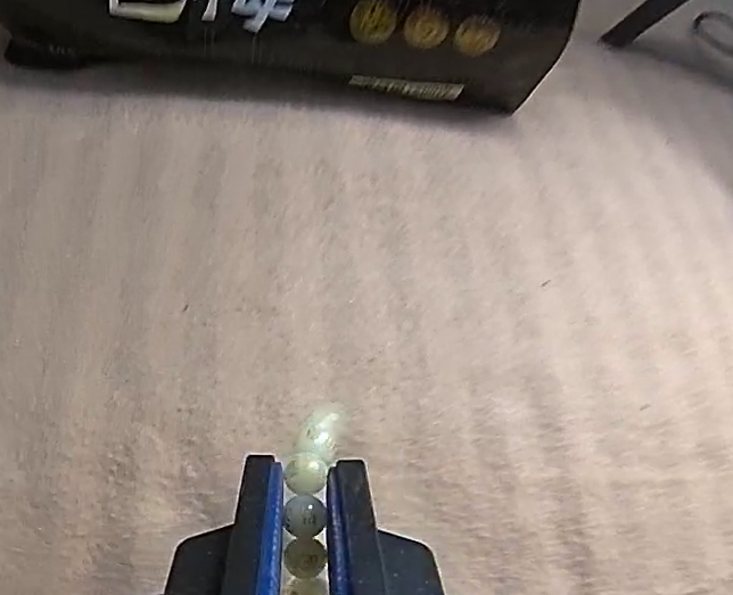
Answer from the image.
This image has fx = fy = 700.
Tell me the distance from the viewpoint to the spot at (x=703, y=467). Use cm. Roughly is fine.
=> The range from the camera to the spot at (x=703, y=467) is 21 centimeters.
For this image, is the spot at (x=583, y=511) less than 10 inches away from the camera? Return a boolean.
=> True
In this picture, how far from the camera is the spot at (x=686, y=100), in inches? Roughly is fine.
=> The camera sees the spot at (x=686, y=100) at a depth of 13 inches.
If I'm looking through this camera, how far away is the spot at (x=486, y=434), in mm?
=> The spot at (x=486, y=434) is at a depth of 207 millimeters.
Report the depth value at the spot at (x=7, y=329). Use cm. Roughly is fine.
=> From the lens, the spot at (x=7, y=329) is about 19 centimeters away.
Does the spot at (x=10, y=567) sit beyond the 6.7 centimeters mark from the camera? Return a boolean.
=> True
